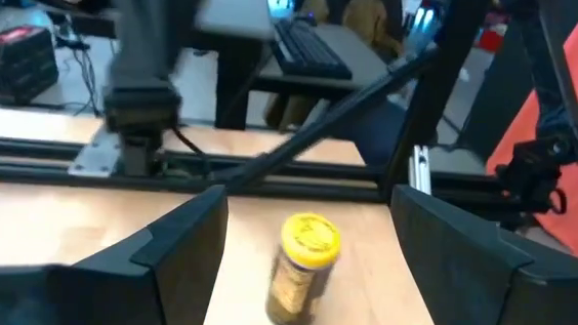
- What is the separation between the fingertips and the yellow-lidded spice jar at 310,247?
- 6.5 in.
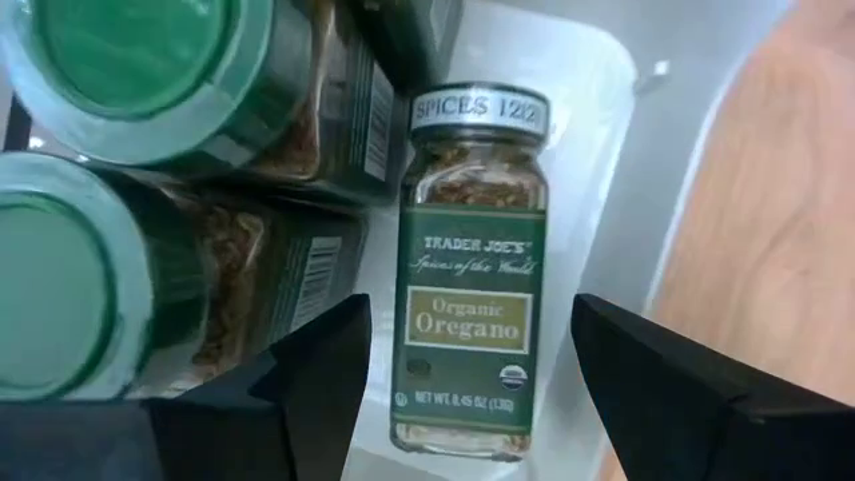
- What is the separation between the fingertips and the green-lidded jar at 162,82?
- 3.2 in.
